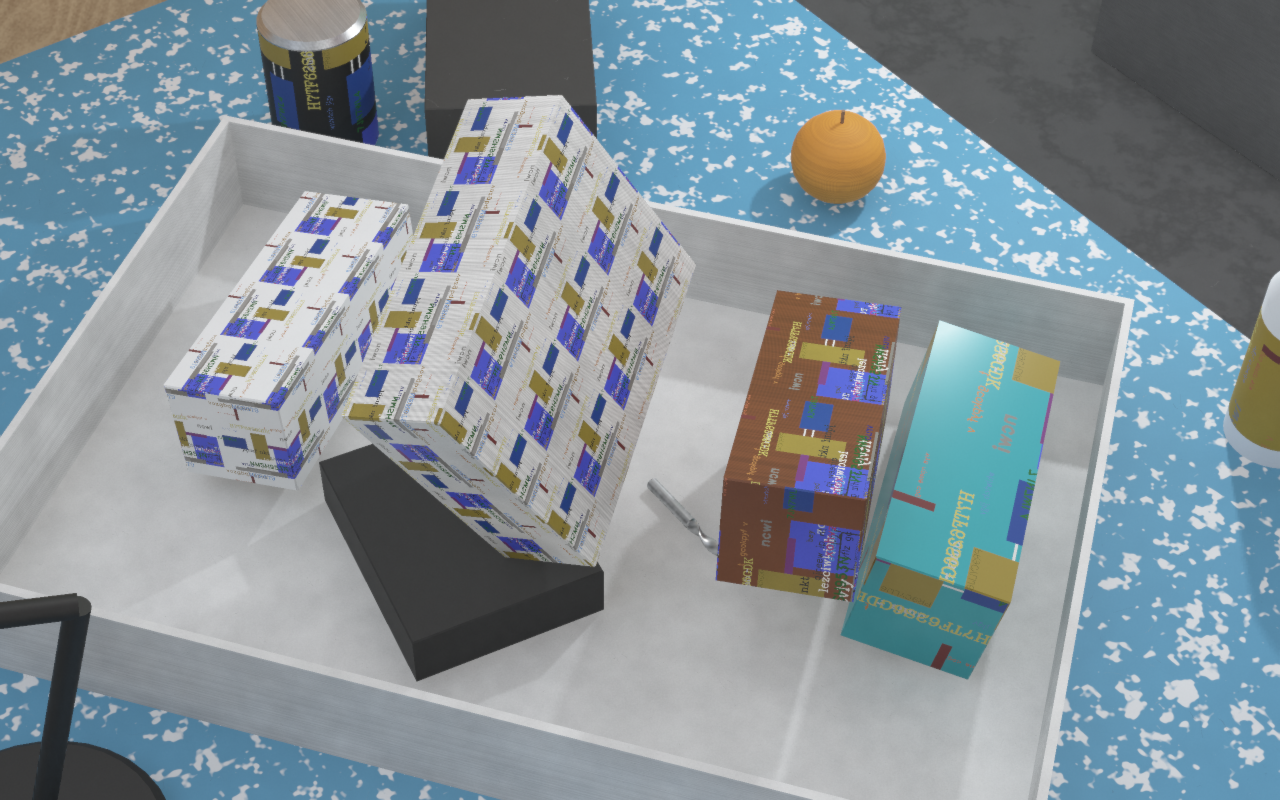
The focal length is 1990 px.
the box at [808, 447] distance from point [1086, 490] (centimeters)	21.9
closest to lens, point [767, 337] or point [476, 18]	point [767, 337]
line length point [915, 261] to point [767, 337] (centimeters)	15.2
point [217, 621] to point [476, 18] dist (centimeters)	48.4
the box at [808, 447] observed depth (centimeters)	103.6
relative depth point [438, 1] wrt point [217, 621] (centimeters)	27.2
